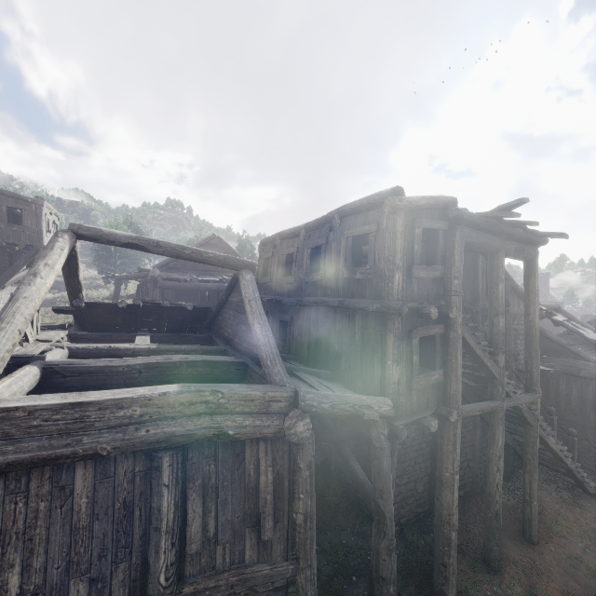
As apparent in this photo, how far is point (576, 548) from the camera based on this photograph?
33.7 ft

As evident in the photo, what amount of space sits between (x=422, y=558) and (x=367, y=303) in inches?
325

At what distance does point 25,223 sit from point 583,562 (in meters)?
29.9

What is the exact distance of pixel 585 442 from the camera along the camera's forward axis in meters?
15.1

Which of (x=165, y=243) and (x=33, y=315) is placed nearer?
(x=33, y=315)

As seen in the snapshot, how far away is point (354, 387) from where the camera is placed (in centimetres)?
830

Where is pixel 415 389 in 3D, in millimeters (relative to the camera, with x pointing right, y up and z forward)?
(2969, -2312, 7512)

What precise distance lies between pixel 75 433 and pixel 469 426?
13.4 m

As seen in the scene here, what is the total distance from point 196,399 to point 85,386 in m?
3.05

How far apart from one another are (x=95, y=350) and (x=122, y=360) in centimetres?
196

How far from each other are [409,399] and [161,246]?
7922mm

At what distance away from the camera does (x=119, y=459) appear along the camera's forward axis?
4.25 metres

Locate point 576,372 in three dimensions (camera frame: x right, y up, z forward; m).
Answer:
(14.65, -3.94, 15.66)

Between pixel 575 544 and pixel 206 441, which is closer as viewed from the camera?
pixel 206 441

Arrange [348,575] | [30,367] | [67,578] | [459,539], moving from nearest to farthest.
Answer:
1. [67,578]
2. [30,367]
3. [348,575]
4. [459,539]

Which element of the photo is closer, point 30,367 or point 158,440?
point 158,440

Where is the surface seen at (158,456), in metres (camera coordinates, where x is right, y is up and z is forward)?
(-2.05, -2.34, 4.40)

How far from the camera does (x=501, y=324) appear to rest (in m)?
9.30

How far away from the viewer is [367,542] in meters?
9.48

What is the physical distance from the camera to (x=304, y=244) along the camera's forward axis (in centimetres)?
1127

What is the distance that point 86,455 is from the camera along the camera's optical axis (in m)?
4.03

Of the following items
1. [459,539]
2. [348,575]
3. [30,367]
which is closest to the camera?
[30,367]

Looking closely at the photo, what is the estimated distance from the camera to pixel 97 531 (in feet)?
13.5
